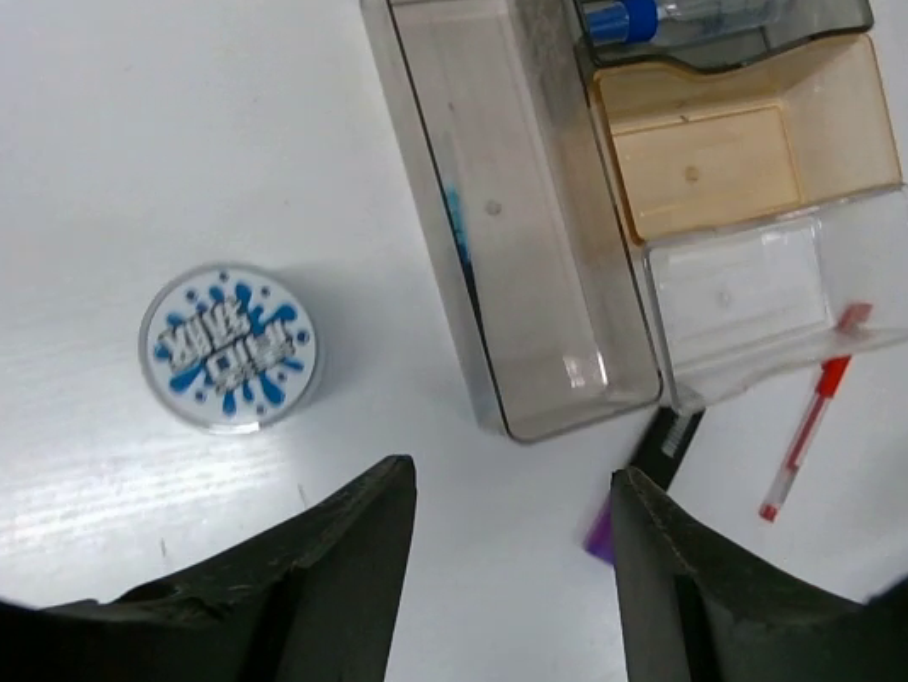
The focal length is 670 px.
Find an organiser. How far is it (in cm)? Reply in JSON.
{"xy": [519, 242], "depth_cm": 35.0}
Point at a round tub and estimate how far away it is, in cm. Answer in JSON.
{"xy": [227, 346], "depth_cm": 24.6}
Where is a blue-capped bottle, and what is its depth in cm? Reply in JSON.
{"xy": [689, 14], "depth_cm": 35.1}
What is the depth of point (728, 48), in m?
0.378
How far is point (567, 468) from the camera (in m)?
0.359
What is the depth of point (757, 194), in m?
0.392
